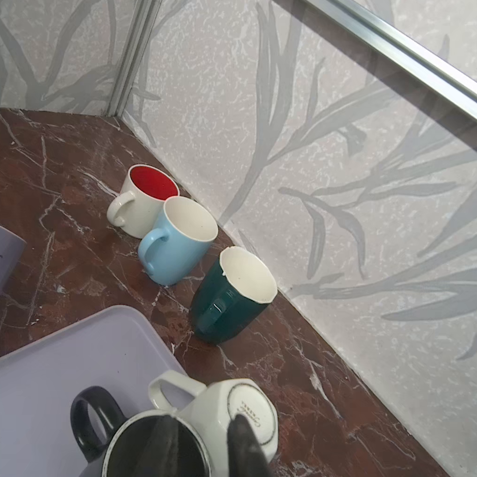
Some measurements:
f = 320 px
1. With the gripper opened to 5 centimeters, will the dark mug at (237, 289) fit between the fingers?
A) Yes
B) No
B) No
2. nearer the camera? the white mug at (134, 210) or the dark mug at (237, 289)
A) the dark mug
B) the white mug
A) the dark mug
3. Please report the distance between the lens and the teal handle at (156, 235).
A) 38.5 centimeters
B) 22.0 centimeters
A) 38.5 centimeters
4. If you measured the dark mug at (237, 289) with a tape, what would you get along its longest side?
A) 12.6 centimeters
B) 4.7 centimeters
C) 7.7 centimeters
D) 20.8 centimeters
A) 12.6 centimeters
